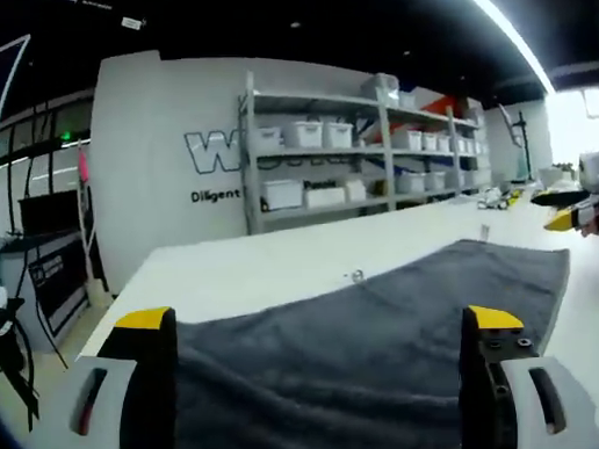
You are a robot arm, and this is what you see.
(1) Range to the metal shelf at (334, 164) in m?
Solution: 3.05 m
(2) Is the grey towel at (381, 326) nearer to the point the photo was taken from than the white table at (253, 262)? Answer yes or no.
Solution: Yes
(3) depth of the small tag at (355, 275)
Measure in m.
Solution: 0.47 m
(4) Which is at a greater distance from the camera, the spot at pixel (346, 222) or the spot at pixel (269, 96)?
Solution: The spot at pixel (269, 96)
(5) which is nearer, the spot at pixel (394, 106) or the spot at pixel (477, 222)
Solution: The spot at pixel (477, 222)
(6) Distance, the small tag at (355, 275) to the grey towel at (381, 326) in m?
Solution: 0.19 m
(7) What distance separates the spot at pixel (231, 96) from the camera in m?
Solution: 2.45 m
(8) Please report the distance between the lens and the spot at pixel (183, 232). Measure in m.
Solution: 2.40 m
